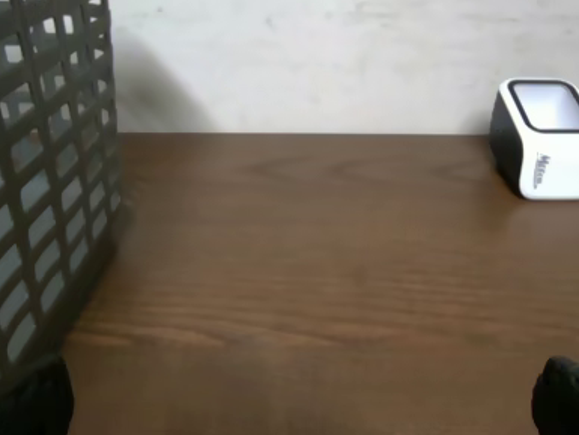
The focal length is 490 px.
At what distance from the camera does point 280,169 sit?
0.528 meters

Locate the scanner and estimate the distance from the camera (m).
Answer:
(552,140), 0.440 m

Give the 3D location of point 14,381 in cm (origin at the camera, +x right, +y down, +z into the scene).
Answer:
(-4.8, 2.8, 8.5)

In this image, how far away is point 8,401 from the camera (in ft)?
0.271

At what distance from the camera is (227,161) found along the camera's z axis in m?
0.545

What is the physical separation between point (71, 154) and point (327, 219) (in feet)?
0.751

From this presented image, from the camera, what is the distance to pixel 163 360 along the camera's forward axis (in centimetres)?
31.2

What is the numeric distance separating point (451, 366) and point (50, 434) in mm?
264

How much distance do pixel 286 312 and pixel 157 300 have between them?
0.094 m

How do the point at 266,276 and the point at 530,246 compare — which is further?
the point at 530,246

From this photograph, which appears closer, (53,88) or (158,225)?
(53,88)

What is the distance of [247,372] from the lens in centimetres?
30.4

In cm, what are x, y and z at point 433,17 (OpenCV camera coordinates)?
(15.7, -21.8, 52.3)

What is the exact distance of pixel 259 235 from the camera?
0.427 m

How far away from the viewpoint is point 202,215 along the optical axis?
1.483 ft

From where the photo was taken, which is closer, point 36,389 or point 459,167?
point 36,389

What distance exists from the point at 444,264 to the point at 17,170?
306 millimetres

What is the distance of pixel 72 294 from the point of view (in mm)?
330
